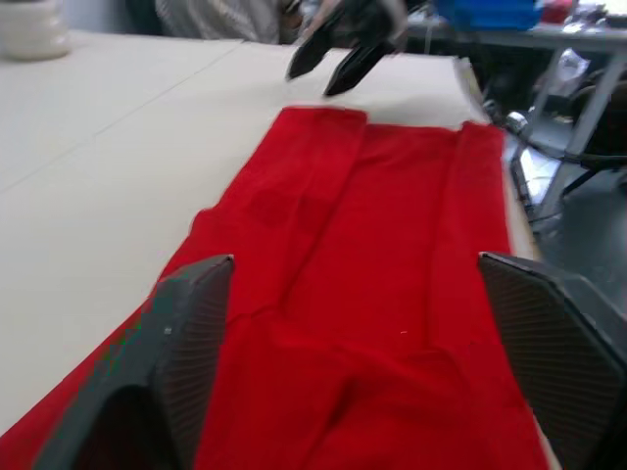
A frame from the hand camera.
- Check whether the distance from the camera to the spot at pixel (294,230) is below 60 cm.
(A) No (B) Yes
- (B) Yes
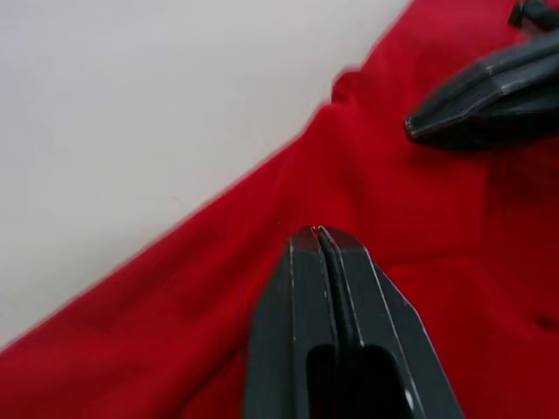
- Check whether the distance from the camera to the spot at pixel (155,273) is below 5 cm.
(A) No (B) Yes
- (A) No
